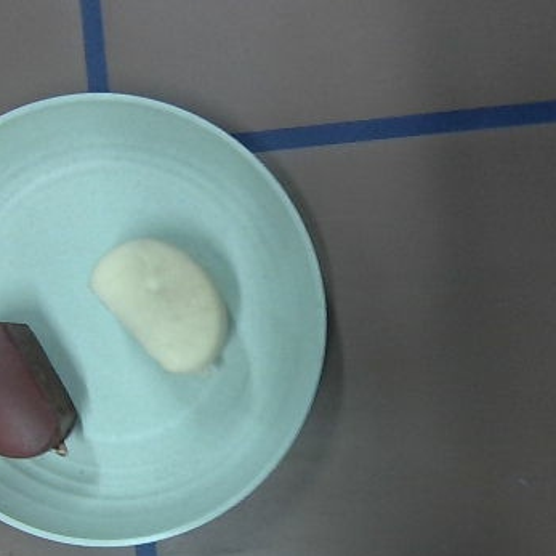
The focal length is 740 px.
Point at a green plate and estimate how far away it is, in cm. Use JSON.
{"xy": [66, 178], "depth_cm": 34.4}
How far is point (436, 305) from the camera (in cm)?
34.5
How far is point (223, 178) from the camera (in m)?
0.335
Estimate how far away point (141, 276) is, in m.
0.310
